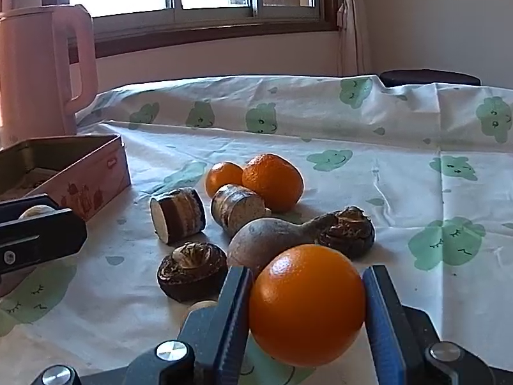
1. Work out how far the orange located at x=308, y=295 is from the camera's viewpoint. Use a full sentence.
From where the picture was taken, the orange located at x=308, y=295 is about 10.3cm away.
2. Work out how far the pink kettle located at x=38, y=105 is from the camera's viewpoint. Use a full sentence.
From where the picture was taken, the pink kettle located at x=38, y=105 is about 48.1cm away.
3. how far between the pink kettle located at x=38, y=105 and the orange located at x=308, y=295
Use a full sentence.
The estimated distance from the orange located at x=308, y=295 to the pink kettle located at x=38, y=105 is 56.5cm.
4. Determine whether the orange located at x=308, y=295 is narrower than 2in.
yes
